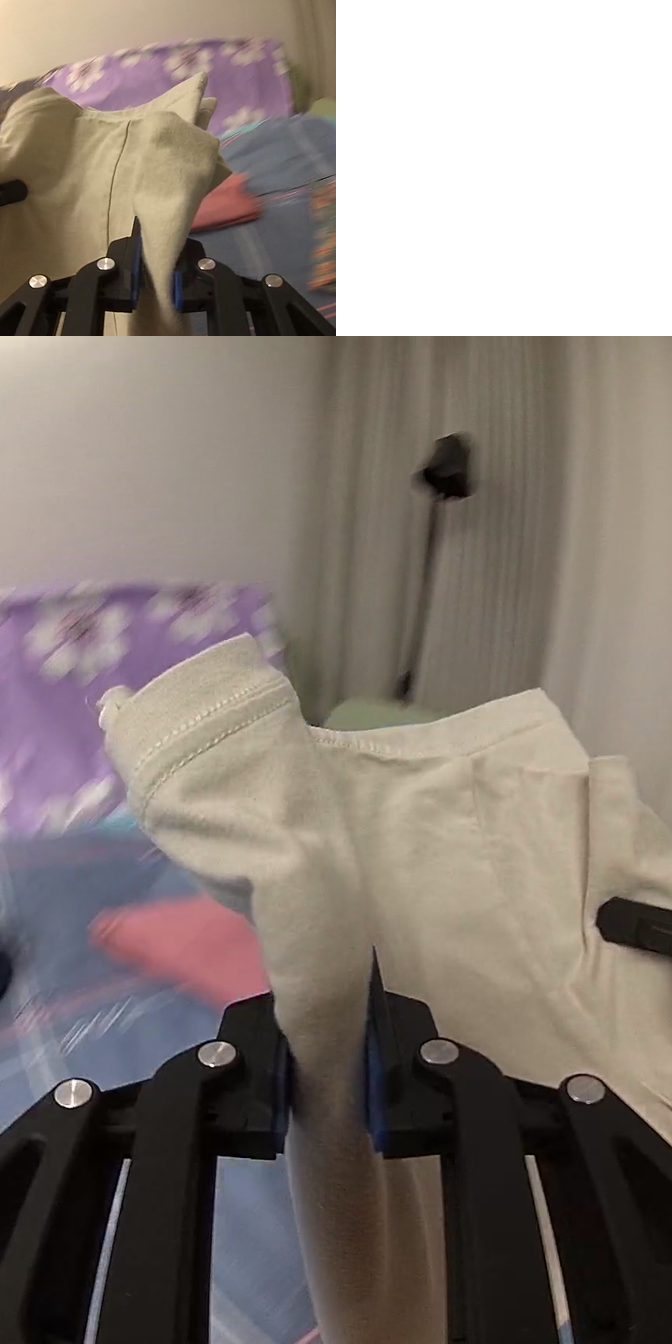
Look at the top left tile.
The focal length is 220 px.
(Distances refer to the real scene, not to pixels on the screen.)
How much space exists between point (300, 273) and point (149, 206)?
0.900 ft

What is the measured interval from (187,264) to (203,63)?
1.158 m

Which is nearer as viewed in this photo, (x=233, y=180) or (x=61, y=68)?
(x=233, y=180)

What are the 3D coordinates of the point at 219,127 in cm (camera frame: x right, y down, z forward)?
(25.4, -20.0, 105.4)

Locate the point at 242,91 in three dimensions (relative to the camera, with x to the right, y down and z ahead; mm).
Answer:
(384, -388, 1045)

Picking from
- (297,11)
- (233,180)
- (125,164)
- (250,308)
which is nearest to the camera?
(250,308)

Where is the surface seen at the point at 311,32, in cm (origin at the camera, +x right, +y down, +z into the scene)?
(88.2, -80.0, 93.2)

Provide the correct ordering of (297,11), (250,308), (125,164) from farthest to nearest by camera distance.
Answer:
(297,11)
(125,164)
(250,308)

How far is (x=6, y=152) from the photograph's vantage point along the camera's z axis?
6.16 inches

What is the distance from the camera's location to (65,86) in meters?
1.150

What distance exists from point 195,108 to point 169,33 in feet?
3.983

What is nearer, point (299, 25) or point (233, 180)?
point (233, 180)

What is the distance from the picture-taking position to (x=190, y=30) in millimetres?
1103

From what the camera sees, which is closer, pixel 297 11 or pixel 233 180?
pixel 233 180

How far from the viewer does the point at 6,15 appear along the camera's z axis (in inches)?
40.34

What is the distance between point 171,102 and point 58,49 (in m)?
1.404

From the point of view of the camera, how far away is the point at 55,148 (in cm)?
18.3

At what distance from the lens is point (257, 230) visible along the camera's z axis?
34.5 cm

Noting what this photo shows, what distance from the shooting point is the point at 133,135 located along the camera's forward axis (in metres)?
0.172

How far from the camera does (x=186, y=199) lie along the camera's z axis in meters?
0.096

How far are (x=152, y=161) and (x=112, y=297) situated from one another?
0.066 meters

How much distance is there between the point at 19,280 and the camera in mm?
139

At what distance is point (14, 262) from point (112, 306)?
14.0 centimetres
